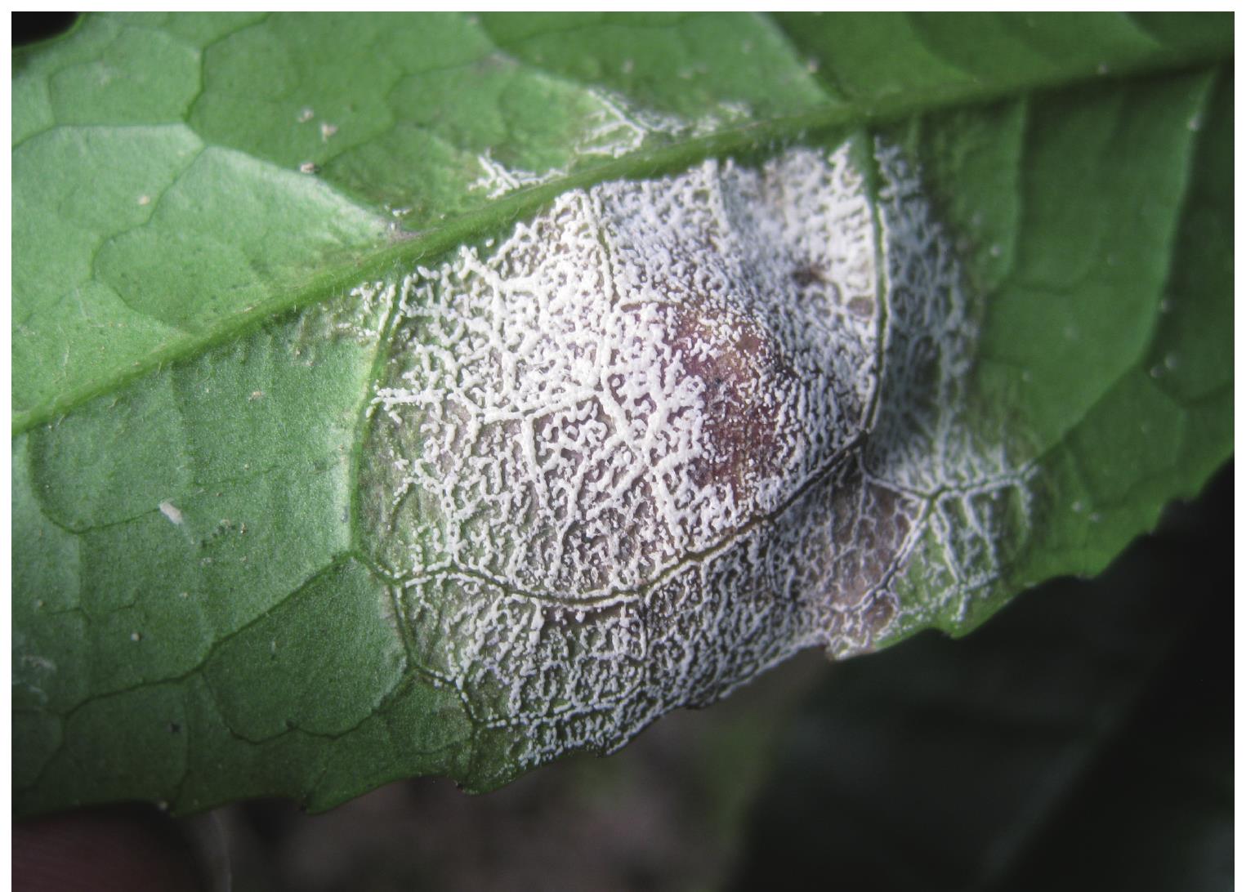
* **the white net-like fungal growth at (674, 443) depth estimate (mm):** 51
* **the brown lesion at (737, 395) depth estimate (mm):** 51
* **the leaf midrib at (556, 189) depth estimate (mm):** 52
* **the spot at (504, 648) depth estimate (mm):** 51
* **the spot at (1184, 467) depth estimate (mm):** 60
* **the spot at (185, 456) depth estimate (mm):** 49
